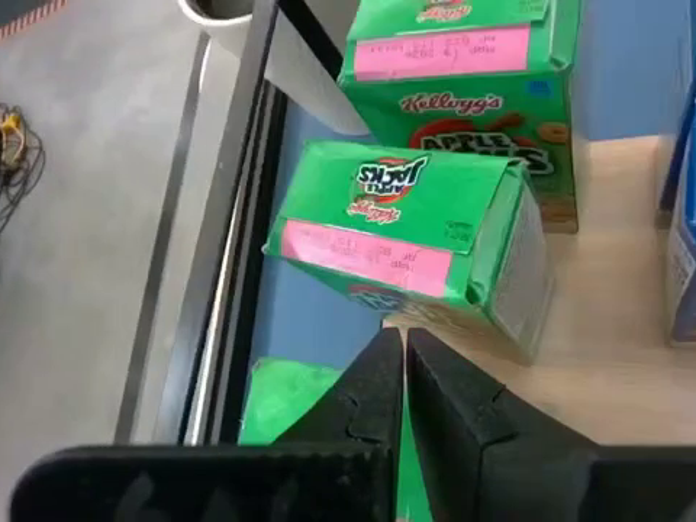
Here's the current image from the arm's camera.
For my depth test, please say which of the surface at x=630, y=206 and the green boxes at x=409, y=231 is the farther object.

surface at x=630, y=206

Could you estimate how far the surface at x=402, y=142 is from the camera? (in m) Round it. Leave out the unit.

0.2

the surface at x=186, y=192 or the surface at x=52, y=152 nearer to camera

surface at x=186, y=192

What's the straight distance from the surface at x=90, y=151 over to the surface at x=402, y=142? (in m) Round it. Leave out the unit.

2.3

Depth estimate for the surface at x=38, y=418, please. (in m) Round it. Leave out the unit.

1.8

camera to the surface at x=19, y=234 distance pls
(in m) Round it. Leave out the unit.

2.2

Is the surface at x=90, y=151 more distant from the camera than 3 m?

No.

